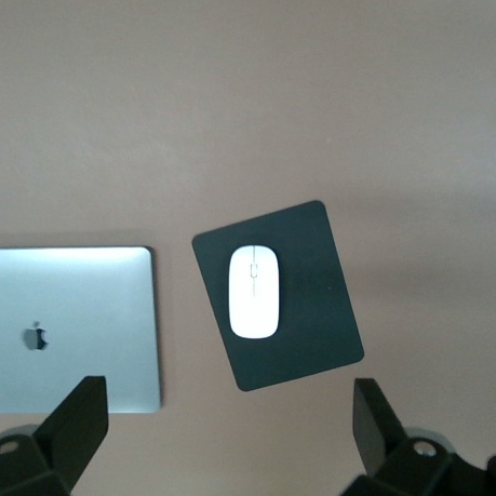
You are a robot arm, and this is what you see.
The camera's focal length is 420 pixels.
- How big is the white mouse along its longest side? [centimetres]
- 11.2 cm
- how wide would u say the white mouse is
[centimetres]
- 5.7 cm
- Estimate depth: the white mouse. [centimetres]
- 48.6 cm
